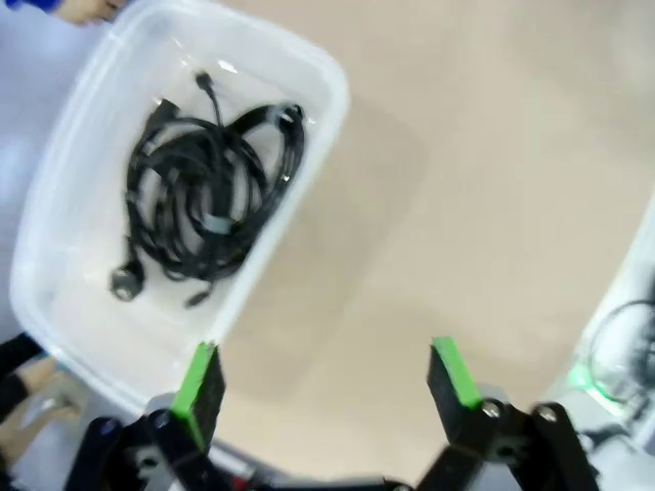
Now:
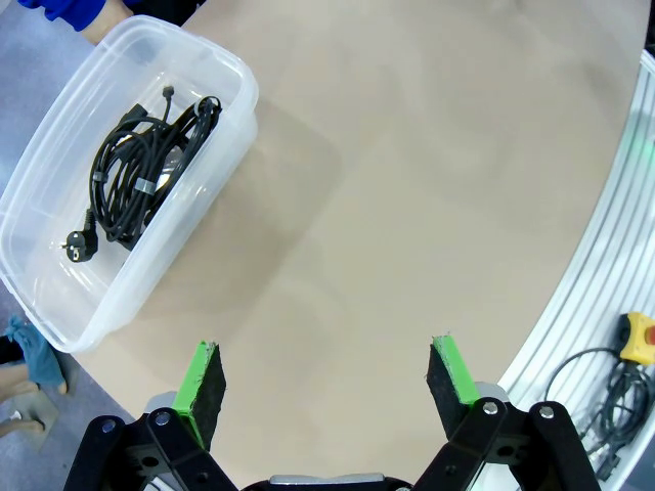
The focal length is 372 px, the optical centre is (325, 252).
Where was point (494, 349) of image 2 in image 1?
[568, 328]
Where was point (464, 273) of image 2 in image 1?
[545, 261]
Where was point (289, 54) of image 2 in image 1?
[345, 21]
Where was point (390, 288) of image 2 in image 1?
[480, 284]
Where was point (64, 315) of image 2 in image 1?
[134, 367]
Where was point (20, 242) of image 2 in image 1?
[54, 290]
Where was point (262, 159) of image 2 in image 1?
[334, 153]
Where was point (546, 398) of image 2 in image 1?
[592, 350]
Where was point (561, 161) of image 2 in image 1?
[627, 140]
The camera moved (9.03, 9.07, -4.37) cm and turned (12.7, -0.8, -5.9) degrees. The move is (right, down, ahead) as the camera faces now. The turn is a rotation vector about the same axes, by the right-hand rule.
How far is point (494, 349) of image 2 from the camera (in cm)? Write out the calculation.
In image 1: (568, 328)
Lens distortion: too large to triangulate
Depth by eye ≈ 38.1 cm
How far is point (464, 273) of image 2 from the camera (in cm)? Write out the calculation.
In image 1: (545, 261)
Lens distortion: too large to triangulate
Depth by eye ≈ 38.8 cm
